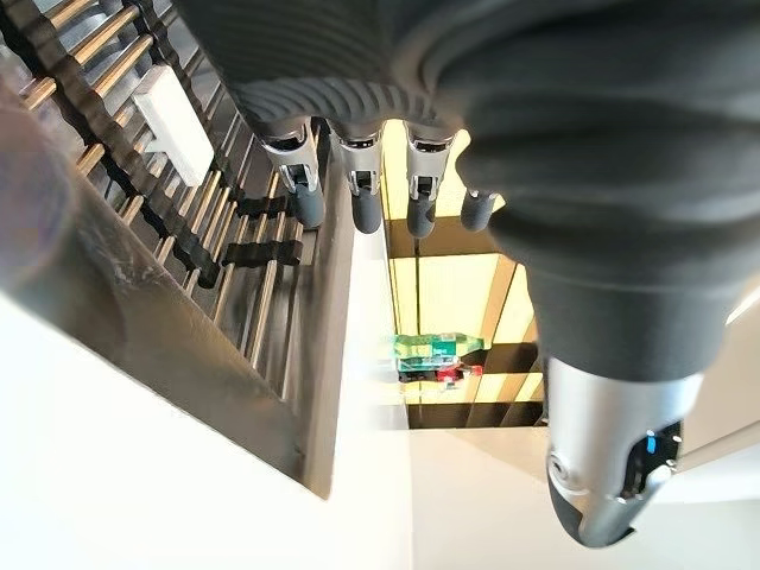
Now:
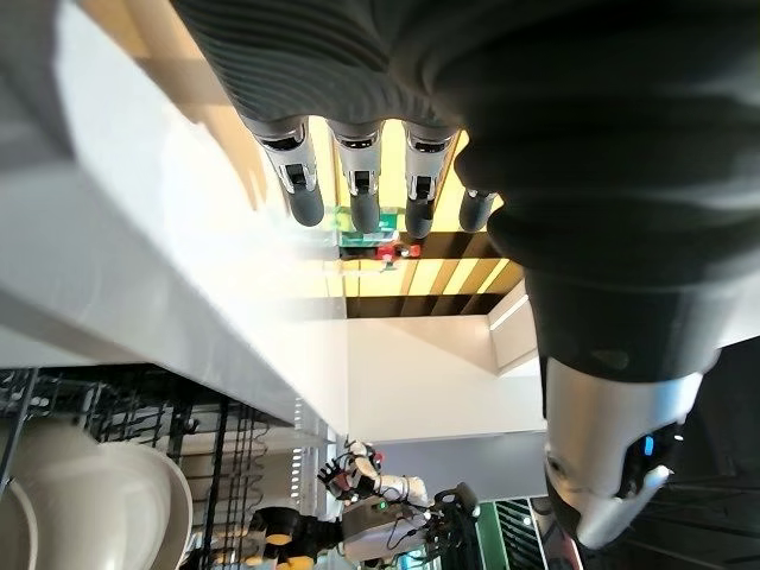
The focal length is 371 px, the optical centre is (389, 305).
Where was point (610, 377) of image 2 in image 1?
on the gripper
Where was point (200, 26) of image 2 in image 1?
on the gripper
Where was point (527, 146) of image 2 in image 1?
on the gripper
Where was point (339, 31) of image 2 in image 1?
on the gripper
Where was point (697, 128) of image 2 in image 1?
on the gripper
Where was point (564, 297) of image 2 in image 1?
on the gripper
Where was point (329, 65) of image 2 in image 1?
on the gripper
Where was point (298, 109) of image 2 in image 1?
on the gripper
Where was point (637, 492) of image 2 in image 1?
on the gripper
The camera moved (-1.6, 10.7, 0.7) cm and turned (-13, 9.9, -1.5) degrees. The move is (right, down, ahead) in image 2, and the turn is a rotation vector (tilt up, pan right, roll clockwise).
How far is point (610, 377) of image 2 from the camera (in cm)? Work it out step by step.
Same point in image 1: it moves with the camera, so can't triangulate
Estimated depth ≈ 6.6 cm
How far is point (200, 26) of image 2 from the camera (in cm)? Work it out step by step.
Same point in image 1: it moves with the camera, so can't triangulate
Estimated depth ≈ 6.7 cm
